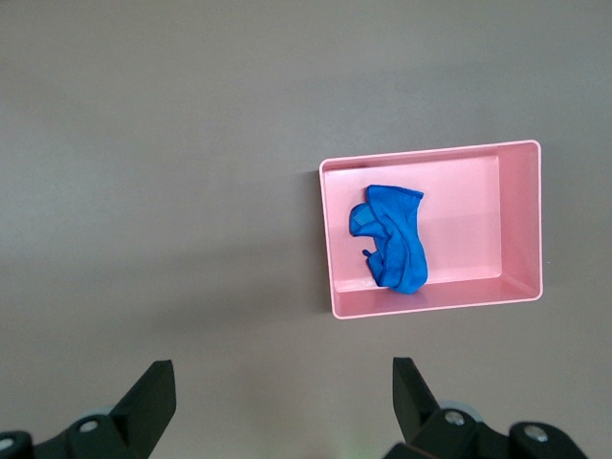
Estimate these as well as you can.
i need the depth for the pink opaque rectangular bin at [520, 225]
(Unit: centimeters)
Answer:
58.3
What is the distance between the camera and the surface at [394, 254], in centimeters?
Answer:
61.6
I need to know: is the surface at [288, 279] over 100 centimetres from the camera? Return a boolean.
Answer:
false
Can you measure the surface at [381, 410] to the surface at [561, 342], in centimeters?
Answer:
35.2
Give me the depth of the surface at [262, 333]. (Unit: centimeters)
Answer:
66.6
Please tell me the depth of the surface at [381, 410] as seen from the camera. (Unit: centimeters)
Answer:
68.6
